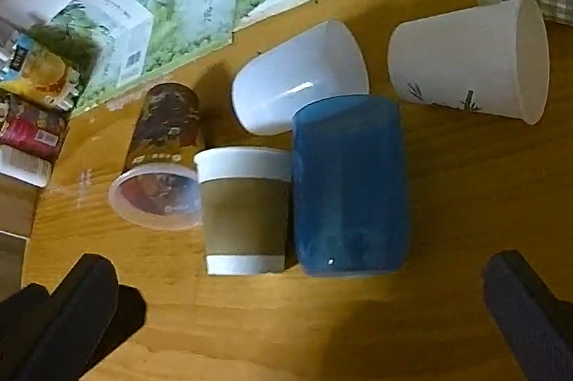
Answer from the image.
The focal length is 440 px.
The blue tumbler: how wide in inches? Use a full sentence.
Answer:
The estimated width of the blue tumbler is 2.6 inches.
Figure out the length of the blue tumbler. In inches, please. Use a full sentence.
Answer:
The true length of the blue tumbler, not its pixel size, is 4.0 inches.
